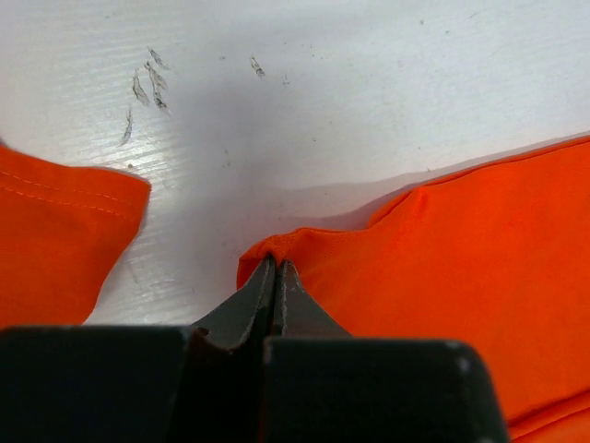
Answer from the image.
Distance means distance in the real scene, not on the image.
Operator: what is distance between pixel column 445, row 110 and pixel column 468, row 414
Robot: 0.199 meters.
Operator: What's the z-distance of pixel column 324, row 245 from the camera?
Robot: 0.186 meters.
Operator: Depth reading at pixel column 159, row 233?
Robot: 0.174 meters.
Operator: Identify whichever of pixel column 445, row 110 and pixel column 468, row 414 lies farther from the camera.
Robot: Pixel column 445, row 110.
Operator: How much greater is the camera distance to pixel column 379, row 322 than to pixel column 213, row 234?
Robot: 0.028 meters.
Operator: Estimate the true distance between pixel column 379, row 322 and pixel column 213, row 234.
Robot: 0.107 meters.
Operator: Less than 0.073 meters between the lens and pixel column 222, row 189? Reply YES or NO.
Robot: NO.
